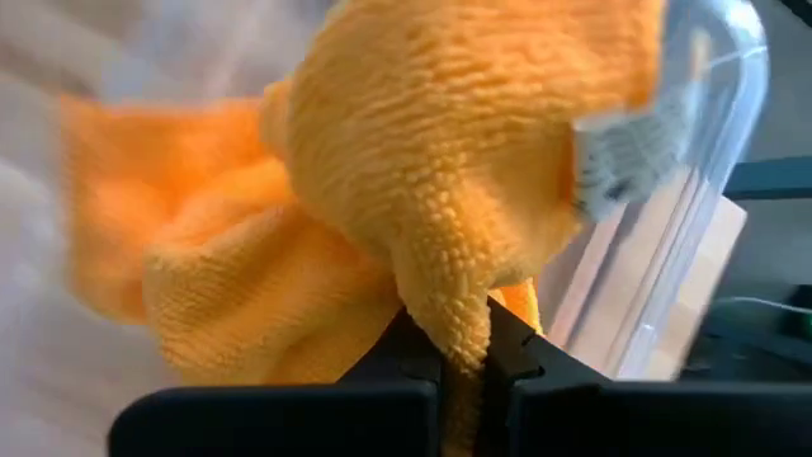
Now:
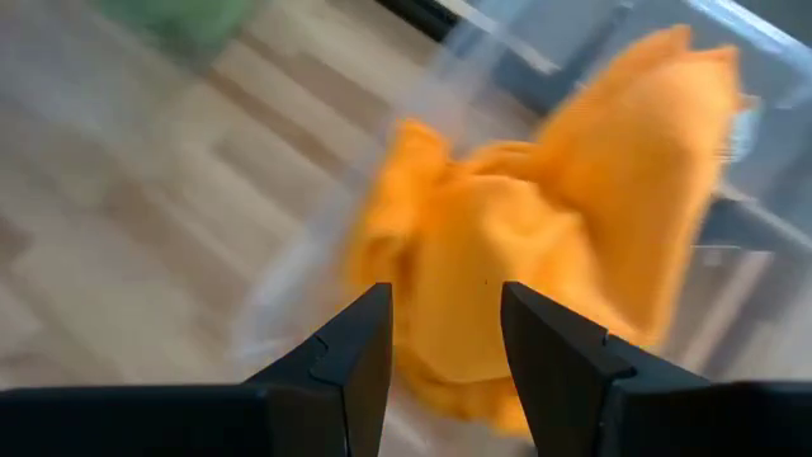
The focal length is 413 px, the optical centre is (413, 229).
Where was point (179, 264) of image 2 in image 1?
out of view
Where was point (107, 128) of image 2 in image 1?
out of view
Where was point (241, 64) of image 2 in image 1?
out of view
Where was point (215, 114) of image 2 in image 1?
out of view
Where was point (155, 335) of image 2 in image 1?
out of view
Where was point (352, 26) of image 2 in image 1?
out of view
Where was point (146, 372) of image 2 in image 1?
out of view
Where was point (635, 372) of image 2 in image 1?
on the gripper
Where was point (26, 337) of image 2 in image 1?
out of view
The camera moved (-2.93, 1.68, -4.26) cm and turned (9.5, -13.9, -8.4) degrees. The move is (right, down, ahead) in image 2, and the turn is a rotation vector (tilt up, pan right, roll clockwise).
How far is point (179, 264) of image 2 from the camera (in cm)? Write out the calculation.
Same point in image 1: out of view, so can't triangulate
Depth ~ 31.5 cm
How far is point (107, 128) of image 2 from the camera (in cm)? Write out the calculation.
Same point in image 1: out of view, so can't triangulate
Depth ~ 33.0 cm
